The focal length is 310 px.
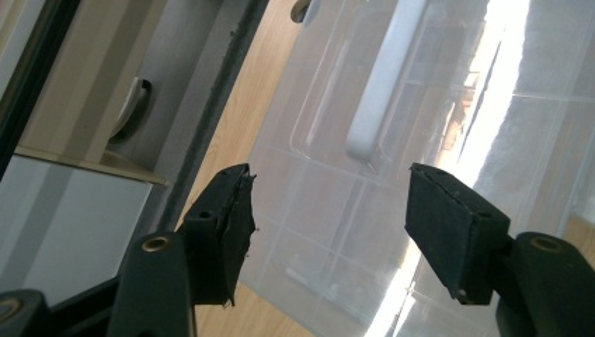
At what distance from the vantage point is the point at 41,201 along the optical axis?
112.1cm

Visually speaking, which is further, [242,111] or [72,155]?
[72,155]

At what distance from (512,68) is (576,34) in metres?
0.054

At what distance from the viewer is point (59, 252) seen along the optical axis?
1208 mm

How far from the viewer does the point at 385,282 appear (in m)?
0.323

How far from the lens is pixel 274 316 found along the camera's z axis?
381 millimetres

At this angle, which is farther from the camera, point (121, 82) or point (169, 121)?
point (169, 121)

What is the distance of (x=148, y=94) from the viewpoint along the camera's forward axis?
1.806 m

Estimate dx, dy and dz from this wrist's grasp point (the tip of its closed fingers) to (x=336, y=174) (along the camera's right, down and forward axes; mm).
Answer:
(38, 1, 270)

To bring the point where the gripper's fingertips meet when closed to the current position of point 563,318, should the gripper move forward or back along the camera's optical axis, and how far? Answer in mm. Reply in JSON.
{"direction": "back", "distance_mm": 66}

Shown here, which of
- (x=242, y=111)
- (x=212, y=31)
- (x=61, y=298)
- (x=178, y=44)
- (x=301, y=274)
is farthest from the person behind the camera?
(x=178, y=44)

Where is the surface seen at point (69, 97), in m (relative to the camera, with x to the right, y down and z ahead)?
(-0.861, -0.264, 1.137)

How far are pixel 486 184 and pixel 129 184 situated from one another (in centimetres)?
142.4

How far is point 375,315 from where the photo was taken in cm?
32.1

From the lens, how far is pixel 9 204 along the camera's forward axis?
3.458 ft

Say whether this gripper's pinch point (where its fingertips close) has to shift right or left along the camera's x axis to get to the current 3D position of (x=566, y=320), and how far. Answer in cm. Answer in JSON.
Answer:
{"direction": "right", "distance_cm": 3.2}

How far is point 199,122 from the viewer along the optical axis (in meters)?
1.497

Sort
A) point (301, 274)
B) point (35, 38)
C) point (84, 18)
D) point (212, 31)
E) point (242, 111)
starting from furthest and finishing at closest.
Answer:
point (212, 31) > point (84, 18) > point (35, 38) > point (242, 111) > point (301, 274)

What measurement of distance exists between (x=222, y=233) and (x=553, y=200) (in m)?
0.309

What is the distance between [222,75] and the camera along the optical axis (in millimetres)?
1497

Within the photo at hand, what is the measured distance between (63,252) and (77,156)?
0.391 metres

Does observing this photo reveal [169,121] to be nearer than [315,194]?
No

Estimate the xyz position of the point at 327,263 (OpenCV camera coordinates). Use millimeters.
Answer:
(35, 113, 361)

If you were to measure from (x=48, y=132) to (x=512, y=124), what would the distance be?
1399 mm

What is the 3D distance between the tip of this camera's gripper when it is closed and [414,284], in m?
0.249

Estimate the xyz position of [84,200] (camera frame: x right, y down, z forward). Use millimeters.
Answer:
(-870, 132, 1233)
